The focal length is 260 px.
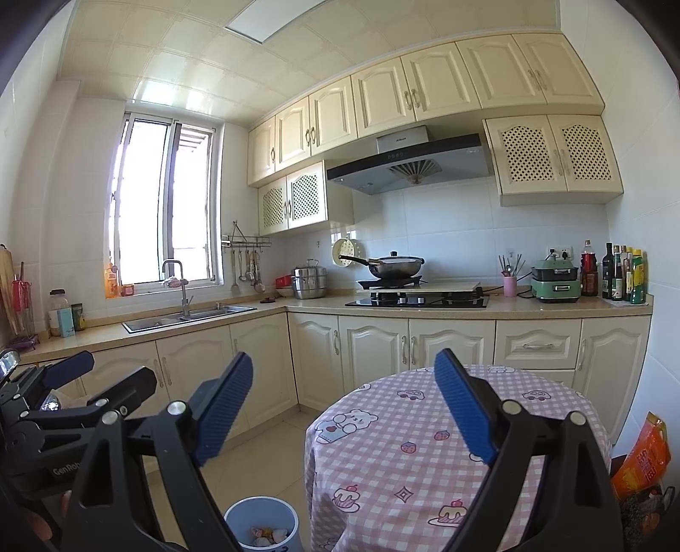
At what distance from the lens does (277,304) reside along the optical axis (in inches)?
69.23

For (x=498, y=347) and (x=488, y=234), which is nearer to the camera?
(x=498, y=347)

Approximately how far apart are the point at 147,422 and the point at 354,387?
4.809ft

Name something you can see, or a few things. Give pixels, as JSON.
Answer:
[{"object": "orange bag", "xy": [644, 459]}]

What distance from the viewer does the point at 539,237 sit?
1236mm

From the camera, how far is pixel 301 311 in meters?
1.57

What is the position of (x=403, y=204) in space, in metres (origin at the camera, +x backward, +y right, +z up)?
(-1.747, 0.426, 0.555)

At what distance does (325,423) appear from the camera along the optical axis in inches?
18.34

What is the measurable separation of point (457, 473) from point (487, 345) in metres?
0.84

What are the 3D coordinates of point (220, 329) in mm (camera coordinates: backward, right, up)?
(-1255, -640, -239)

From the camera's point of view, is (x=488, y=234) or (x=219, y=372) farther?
(x=488, y=234)

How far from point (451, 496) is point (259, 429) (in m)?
1.49

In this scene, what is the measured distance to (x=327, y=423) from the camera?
46.9cm

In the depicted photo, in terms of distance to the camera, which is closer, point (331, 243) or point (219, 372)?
point (219, 372)

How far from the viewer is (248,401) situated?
1.37 m

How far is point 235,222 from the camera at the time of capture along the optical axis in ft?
6.46

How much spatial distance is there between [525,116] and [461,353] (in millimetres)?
1289

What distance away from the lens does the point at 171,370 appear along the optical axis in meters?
1.01
